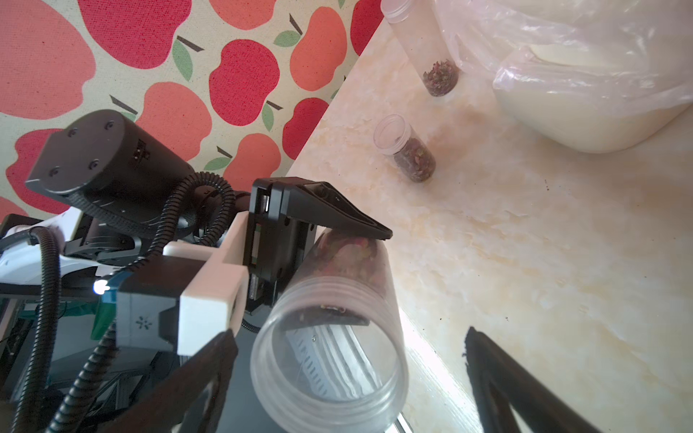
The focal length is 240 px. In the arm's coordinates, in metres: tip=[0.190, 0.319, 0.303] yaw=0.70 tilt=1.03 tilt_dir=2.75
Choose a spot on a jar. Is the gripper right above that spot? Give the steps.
Jar: pixel (337, 300)
Where the gripper would land: (361, 345)
Offset right in the image ≈ -0.002 m
Offset up in the image ≈ 0.016 m
Image right, in the arm's axes = (cos(yaw), sin(yaw)) = (cos(0.70), sin(0.70)) = (0.765, 0.644)
Image up, in the arm's axes = (-sin(yaw), cos(yaw)) = (-0.644, 0.765)
Move = offset right × image right + offset up × image up = -0.002 × (0.765, 0.644) + 0.016 × (-0.644, 0.765) = (-0.012, 0.011) m
Goal = tip + move = (0.190, 0.319) + (-0.012, 0.011) = (0.178, 0.330) m
Distance to move = √((-0.012)² + 0.011²) = 0.016 m
Lined up (within 0.02 m)? 0.016 < 0.02, so yes
